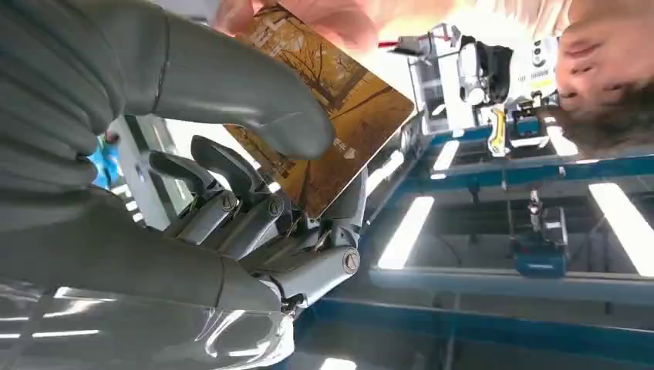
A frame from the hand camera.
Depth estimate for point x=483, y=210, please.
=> Roughly 3.4 meters.
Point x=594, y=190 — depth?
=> Maybe 2.9 meters.
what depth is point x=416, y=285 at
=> About 2.5 meters.
